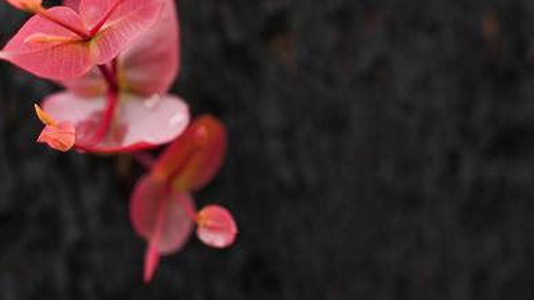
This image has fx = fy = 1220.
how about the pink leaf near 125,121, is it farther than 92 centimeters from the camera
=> no
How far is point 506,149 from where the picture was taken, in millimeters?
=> 469 millimeters
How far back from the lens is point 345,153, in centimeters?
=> 45.9 centimeters
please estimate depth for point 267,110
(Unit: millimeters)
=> 449 millimeters
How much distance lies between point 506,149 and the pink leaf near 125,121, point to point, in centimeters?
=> 16.7 centimeters
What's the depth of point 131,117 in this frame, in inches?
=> 14.9 inches
